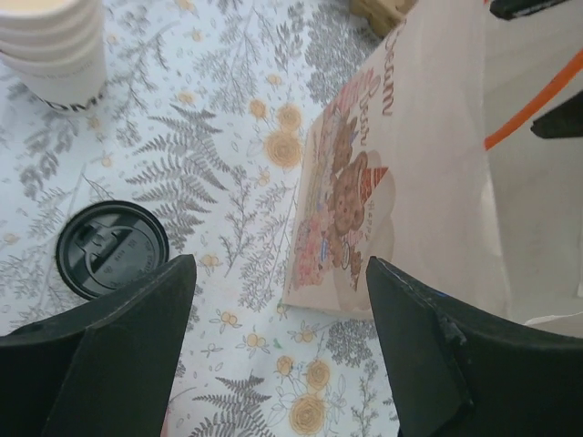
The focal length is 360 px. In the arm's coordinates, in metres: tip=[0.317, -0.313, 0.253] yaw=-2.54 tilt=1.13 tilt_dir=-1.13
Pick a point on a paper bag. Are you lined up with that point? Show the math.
Paper bag: pixel (430, 177)
Where the gripper would land if it went straight down: (211, 286)
Error right in the image ≈ 0.076 m
Error up in the image ≈ 0.046 m
Image right, in the arm's axes = (cos(yaw), sin(yaw)) = (cos(-2.54), sin(-2.54)) = (-0.824, -0.566)
Image up, in the arm's axes = (-sin(yaw), cos(yaw)) = (0.566, -0.824)
Move = error right * image right + error up * image up = 0.076 * (-0.824, -0.566) + 0.046 * (0.566, -0.824) = (-0.037, -0.081) m
Goal = tip + move = (0.317, -0.313) + (-0.037, -0.081) = (0.280, -0.394) m
Length of the move = sqrt((-0.037)^2 + (-0.081)^2) = 0.089 m
Lined up (within 0.02 m)? 0.089 >= 0.02, so no
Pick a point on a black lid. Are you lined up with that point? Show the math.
Black lid: pixel (114, 241)
Where the gripper would land if it went straight down: (211, 286)
Error right in the image ≈ -0.093 m
Error up in the image ≈ 0.038 m
Image right, in the arm's axes = (cos(yaw), sin(yaw)) = (cos(-2.54), sin(-2.54)) = (-0.824, -0.566)
Image up, in the arm's axes = (-sin(yaw), cos(yaw)) = (0.566, -0.824)
Move = error right * image right + error up * image up = -0.093 * (-0.824, -0.566) + 0.038 * (0.566, -0.824) = (0.098, 0.021) m
Goal = tip + move = (0.317, -0.313) + (0.098, 0.021) = (0.415, -0.292) m
Length of the move = sqrt(0.098^2 + 0.021^2) = 0.100 m
Lined up (within 0.02 m)? 0.100 >= 0.02, so no
